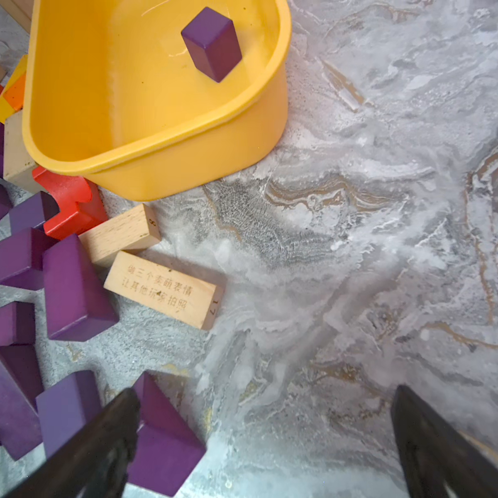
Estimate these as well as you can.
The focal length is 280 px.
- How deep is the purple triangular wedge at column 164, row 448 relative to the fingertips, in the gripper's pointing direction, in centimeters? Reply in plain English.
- Looks like 2.1 cm.
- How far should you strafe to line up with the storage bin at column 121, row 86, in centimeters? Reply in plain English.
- My estimate is 12.6 cm left.
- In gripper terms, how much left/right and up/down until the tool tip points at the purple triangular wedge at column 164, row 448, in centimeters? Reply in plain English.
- Jog 5.0 cm left and 6.2 cm down.
